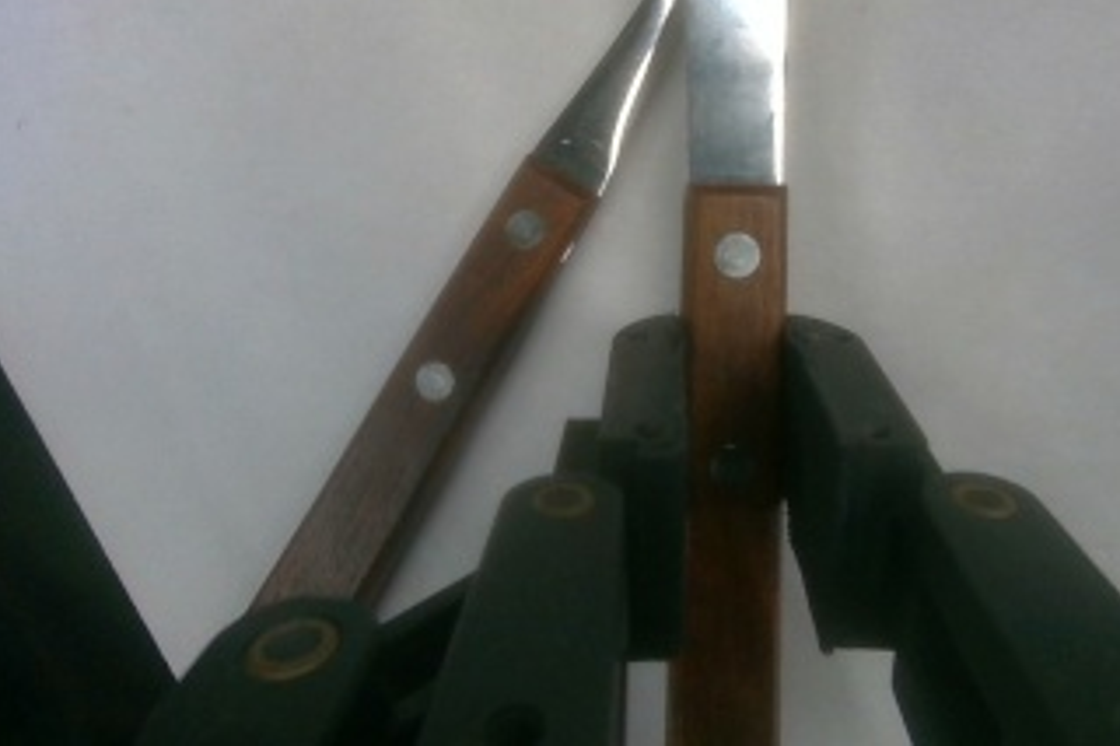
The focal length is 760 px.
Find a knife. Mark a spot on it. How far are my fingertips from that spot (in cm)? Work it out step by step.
Where the fingertips would meet: pixel (724, 371), depth ≈ 11.2 cm
Knife: pixel (740, 19), depth ≈ 9.1 cm
Ahead = object depth − fingertip depth = 9.1 − 11.2 = -2.1 cm
Right of the fingertips ≈ 0.0 cm
Down from the fingertips ≈ -4.3 cm
Total distance = √(ahead² + right² + down²) = √((-2.1)² + 0.0² + (-4.3)²) = 4.8 cm
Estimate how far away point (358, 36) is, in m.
0.125
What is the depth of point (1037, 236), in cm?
12.5
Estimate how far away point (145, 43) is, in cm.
12.5
